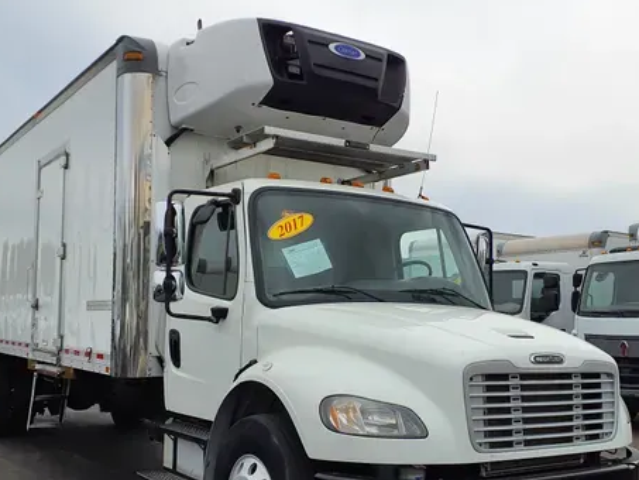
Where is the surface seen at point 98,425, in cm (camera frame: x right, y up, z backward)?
(-315, -264, -1113)

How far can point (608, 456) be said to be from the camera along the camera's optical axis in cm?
436

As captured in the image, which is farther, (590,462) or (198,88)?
(198,88)

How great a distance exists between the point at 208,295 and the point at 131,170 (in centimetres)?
132

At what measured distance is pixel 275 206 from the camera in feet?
16.6

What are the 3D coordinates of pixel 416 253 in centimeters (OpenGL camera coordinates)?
(66, -9, -536)

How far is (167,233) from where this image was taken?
4.96 metres

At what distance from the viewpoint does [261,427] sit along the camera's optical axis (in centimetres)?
418

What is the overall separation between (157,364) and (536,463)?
3025 mm

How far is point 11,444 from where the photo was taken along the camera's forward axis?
9478 millimetres

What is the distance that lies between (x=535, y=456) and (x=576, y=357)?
0.64 metres

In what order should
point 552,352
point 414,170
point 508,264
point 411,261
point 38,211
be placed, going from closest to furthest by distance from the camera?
1. point 552,352
2. point 411,261
3. point 414,170
4. point 38,211
5. point 508,264

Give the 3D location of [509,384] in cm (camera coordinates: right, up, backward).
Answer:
(95, -72, -390)

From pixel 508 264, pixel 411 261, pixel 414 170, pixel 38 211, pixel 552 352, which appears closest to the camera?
pixel 552 352

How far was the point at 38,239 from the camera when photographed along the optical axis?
8018 mm

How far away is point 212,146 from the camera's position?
20.3ft

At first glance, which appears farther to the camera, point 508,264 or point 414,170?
point 508,264

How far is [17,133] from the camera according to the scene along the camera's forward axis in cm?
899

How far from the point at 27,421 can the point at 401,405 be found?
23.3 feet

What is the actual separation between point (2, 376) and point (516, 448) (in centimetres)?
754

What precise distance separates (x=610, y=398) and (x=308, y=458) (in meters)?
1.74

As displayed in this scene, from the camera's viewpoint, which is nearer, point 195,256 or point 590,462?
point 590,462

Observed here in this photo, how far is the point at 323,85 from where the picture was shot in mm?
5722
